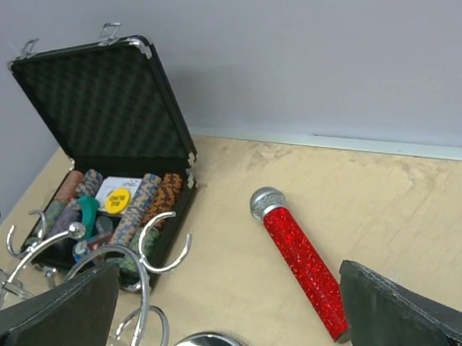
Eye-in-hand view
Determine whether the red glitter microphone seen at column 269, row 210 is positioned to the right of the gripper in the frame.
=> yes
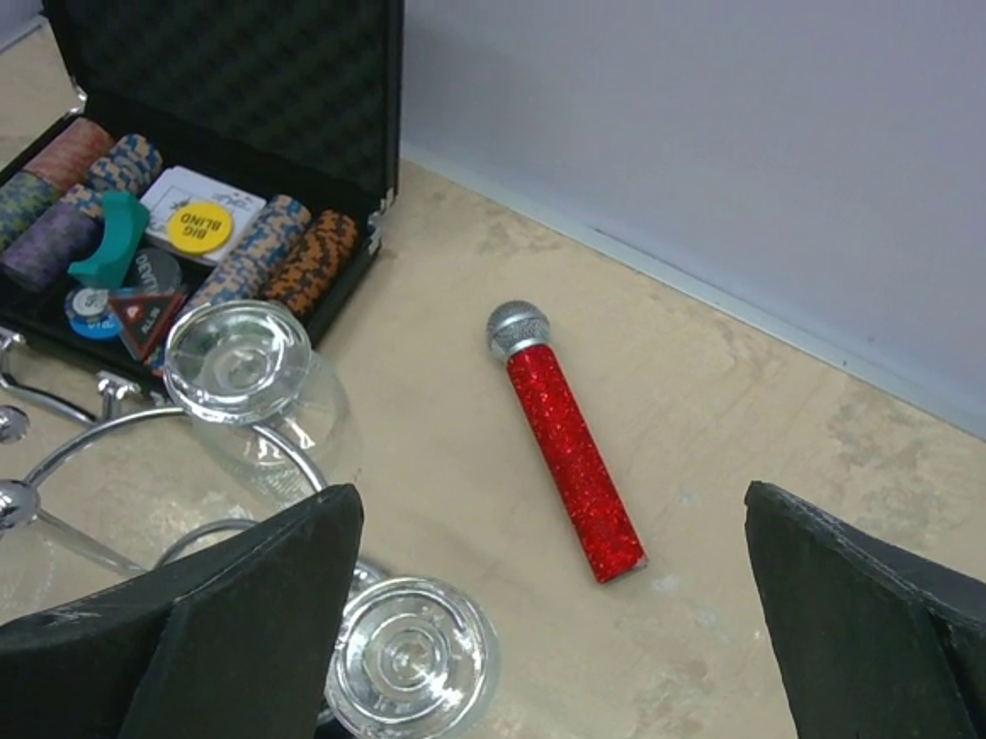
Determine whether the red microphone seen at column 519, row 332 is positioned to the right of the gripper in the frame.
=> no
